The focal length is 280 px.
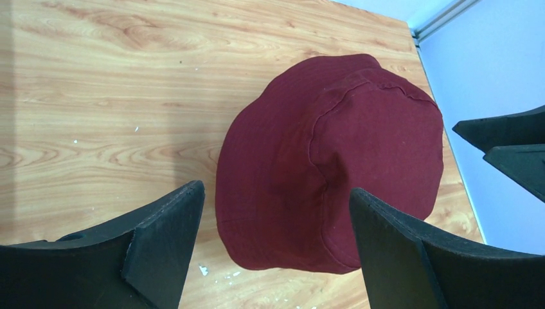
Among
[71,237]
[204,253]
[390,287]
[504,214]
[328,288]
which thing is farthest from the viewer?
[504,214]

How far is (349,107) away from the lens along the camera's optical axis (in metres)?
0.20

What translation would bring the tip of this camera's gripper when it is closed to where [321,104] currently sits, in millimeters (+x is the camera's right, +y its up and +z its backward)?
(33, 57, -56)

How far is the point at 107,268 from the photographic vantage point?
6.7cm

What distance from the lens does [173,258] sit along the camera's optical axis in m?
0.11

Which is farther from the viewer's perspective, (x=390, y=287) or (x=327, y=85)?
(x=327, y=85)

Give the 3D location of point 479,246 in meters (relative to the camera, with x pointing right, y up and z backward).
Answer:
(0.055, -0.024, -0.075)

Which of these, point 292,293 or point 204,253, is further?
point 292,293

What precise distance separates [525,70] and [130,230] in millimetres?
824

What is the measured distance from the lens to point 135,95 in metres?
0.35

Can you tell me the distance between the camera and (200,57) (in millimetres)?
413

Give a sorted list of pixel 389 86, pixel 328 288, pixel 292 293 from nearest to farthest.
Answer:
1. pixel 389 86
2. pixel 292 293
3. pixel 328 288

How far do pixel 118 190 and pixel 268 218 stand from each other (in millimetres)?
193

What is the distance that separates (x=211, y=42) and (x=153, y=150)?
0.20 meters

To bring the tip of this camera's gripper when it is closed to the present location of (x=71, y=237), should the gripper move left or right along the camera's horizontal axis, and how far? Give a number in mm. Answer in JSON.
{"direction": "left", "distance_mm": 55}

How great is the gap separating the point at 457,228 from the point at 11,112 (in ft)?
2.49

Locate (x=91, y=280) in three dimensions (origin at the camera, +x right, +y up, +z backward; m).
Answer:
(-0.042, -0.028, -0.061)

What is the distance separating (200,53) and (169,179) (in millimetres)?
197

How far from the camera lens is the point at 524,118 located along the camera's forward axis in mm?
283

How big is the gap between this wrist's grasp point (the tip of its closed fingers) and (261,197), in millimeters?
89

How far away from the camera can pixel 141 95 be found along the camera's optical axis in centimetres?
35.6

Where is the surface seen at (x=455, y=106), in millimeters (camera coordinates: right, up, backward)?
(480, 136, -738)

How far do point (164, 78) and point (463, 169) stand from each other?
0.75 metres

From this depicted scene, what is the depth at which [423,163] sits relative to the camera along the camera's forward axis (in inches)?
8.49

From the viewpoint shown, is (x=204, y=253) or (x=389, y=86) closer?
(x=389, y=86)

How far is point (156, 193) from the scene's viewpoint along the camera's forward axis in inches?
13.05

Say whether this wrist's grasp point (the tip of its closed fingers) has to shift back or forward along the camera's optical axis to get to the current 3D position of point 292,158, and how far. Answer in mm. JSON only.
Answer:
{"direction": "forward", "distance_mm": 57}
